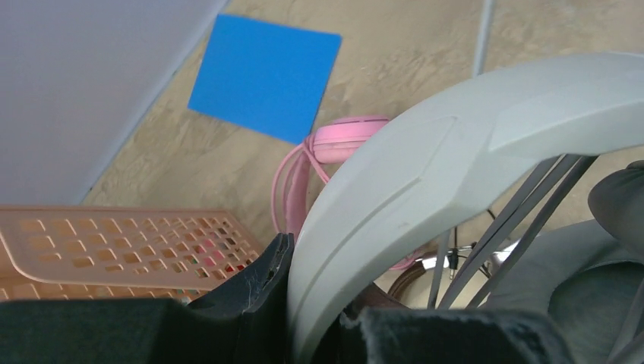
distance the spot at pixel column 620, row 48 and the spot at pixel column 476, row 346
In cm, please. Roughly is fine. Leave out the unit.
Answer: 42
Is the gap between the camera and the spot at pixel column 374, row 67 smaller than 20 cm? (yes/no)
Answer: no
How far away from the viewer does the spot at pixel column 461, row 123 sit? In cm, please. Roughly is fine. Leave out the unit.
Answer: 6
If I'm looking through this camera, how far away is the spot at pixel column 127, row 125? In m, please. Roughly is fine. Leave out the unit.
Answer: 0.62
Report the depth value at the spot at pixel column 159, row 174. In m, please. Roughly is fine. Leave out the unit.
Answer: 0.58
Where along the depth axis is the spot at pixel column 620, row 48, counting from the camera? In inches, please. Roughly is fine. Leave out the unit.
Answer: 12
